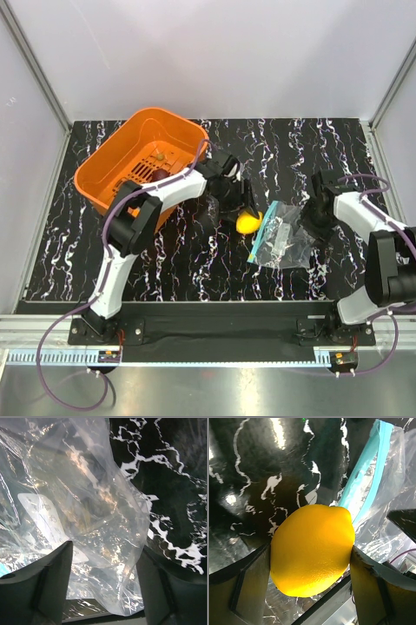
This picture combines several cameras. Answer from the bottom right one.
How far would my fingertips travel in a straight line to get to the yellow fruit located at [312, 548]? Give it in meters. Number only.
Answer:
0.029
